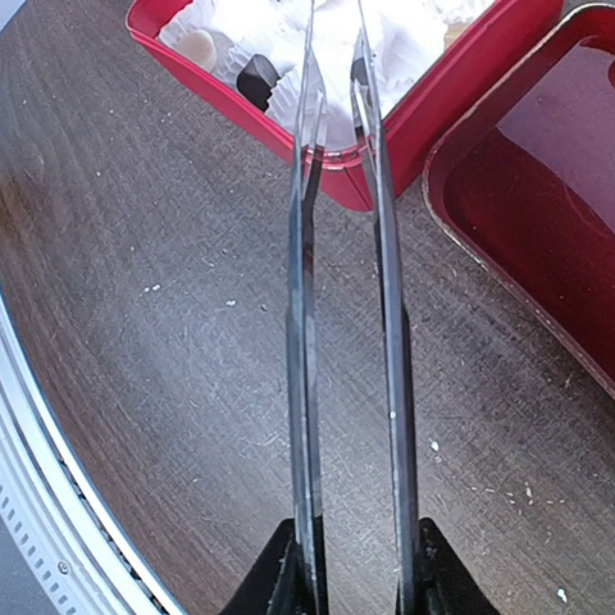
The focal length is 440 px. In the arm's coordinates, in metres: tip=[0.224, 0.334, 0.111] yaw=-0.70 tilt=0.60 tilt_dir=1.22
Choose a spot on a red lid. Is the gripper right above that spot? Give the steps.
Red lid: at (598, 186)
Going straight down, the gripper lands at: (408, 455)
Gap right in the picture ≈ 0.097 m
Gap up in the picture ≈ 0.119 m
Picture right, in the arm's axes = (cos(yaw), sin(yaw)) = (cos(-0.70), sin(-0.70)) = (0.765, -0.644)
Picture up, in the arm's axes = (-sin(yaw), cos(yaw)) = (0.644, 0.765)
Move = gap right × picture right + gap up × picture up = 0.097 × (0.765, -0.644) + 0.119 × (0.644, 0.765) = (0.151, 0.029) m
New position = tip + move = (0.224, 0.334) + (0.151, 0.029) = (0.375, 0.363) m
Distance to move = √(0.151² + 0.029²) = 0.154 m
Lined up (within 0.02 m)? 0.154 ≥ 0.02, so no
